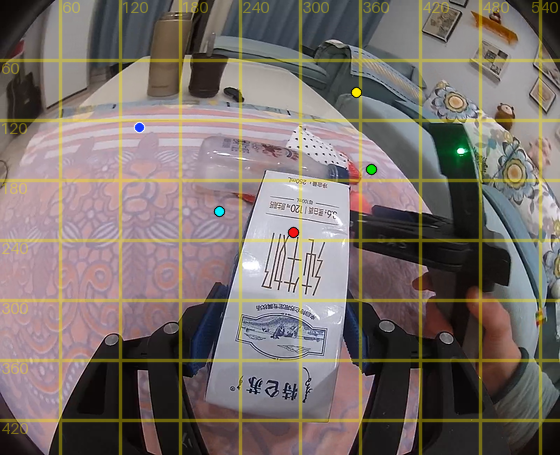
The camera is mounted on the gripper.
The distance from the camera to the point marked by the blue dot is 23.6 centimetres.
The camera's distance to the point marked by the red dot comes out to 11.2 centimetres.
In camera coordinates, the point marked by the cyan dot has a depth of 19.6 centimetres.
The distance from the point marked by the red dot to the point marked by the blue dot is 28.6 centimetres.
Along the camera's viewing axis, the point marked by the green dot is 34.2 centimetres out.
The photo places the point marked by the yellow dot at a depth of 93.4 centimetres.
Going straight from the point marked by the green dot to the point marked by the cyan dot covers 27.6 centimetres.
